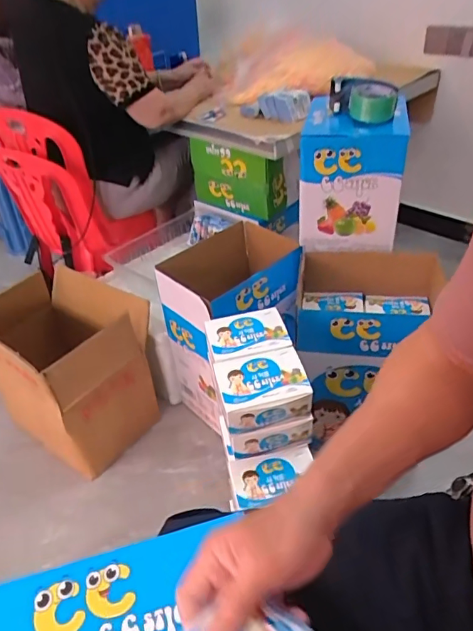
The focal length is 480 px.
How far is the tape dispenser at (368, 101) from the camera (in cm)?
104.9
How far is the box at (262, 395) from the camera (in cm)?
80.9
